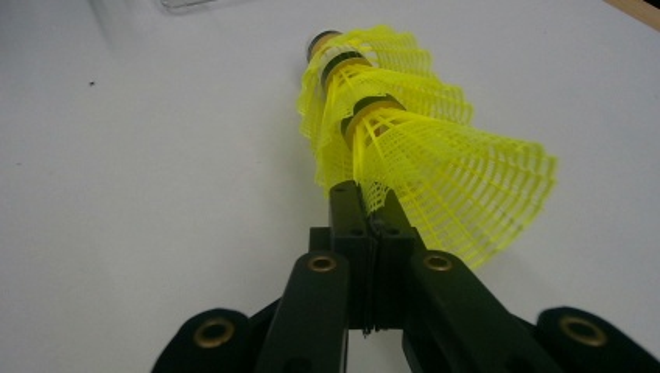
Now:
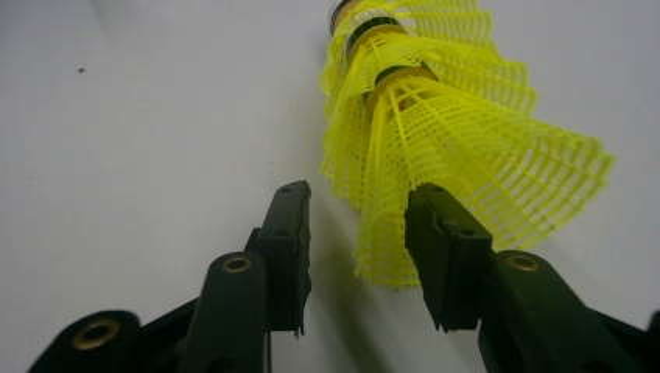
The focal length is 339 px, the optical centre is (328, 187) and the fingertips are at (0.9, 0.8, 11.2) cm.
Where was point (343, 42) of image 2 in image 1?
[317, 71]
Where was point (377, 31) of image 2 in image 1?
[346, 64]
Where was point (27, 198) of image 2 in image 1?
[51, 190]
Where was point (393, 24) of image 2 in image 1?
[358, 57]
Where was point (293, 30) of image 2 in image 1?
[275, 56]
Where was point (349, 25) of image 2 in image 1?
[322, 58]
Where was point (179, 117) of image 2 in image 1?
[180, 125]
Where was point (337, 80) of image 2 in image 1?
[312, 102]
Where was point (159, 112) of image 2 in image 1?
[162, 121]
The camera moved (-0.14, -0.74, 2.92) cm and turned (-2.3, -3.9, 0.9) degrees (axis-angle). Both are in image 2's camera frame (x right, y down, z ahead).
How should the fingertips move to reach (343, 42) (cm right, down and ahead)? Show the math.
Same point in image 1: (317, 71)
Lens distortion: small, but the parallax is too slight for a reliable depth
Depth ≈ 11.6 cm
Right of the camera = (x − centre x) × depth ÷ focal length = (343 − 328) × 11.6 ÷ 339 = 0.5 cm
Down from the camera = (y − centre y) × depth ÷ focal length = (42 − 187) × 11.6 ÷ 339 = -5.0 cm
Offset = (right, down, depth) − fingertips = (0.5, -5.0, 11.6) − (0.9, 0.8, 11.2) = (-0.4, -5.8, 0.4) cm
Between the fingers? no
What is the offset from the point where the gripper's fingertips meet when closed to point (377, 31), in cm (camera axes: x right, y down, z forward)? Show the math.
Same point in image 1: (346, 64)
Lens distortion: small
Corrected for the turn = (346, 64) rotated by (2.3, 3.9, -0.9) degrees = (368, 47)
Disparity in y = 47 − 31 = 16 px
Pixels from centre = 47 − 187 = -140 px
Depth = (focal length × move down − pixels from centre × move ahead) ÷ disparity = (339 × (-0.74) − (-140) × 2.92) ÷ 16 = (-250.86 − (-408.8)) ÷ 16 = 157.94 ÷ 16 = 9.9 cm
Right of the camera = (x − centre x) × depth ÷ focal length = (377 − 328) × 9.9 ÷ 339 = 1.4 cm
Down from the camera = (y − centre y) × depth ÷ focal length = (31 − 187) × 9.9 ÷ 339 = -4.6 cm
Offset = (right, down, depth) − fingertips = (1.4, -4.6, 9.9) − (0.9, 0.8, 11.2) = (0.5, -5.4, -1.3) cm
Between the fingers? no
